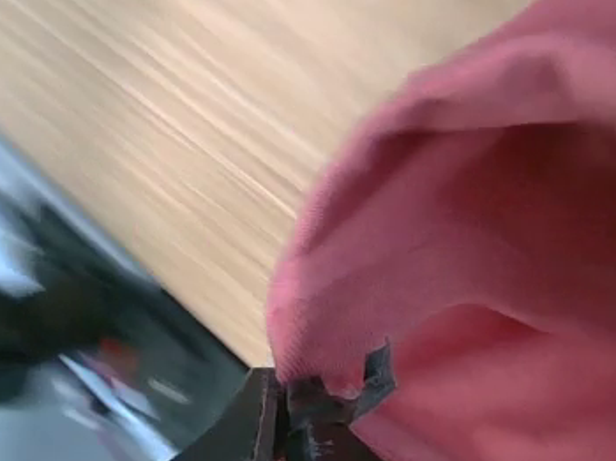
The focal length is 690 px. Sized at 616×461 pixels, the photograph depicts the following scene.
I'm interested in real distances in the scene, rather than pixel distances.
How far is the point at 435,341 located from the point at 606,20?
140 millimetres

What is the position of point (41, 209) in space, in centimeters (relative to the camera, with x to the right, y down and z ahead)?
(-19.9, -1.5, 51.6)

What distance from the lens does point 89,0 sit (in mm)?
434

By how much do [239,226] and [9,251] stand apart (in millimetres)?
264

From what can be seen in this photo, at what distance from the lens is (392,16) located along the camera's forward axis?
0.30 metres

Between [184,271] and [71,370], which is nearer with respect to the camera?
[184,271]

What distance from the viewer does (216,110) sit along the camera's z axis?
38.3 centimetres

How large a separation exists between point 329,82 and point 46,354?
0.24 meters

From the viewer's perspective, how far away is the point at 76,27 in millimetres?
447

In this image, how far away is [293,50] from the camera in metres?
0.34

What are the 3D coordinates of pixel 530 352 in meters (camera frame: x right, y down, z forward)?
(0.090, 0.049, 0.277)

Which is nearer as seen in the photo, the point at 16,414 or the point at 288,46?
the point at 288,46

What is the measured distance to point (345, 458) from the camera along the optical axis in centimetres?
9.3

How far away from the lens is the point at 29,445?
620mm

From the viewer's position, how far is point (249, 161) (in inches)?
14.78

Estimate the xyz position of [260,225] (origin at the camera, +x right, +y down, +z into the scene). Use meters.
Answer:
(-0.026, -0.002, 0.380)

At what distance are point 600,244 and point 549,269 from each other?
0.062ft

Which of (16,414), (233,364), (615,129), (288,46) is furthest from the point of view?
(16,414)

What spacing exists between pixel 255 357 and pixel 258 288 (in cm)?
4.4

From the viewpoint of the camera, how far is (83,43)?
17.53 inches

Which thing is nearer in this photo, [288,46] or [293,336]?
[293,336]

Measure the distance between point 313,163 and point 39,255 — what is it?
0.906 feet

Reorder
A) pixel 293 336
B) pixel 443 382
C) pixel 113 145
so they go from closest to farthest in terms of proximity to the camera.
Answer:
pixel 293 336, pixel 443 382, pixel 113 145
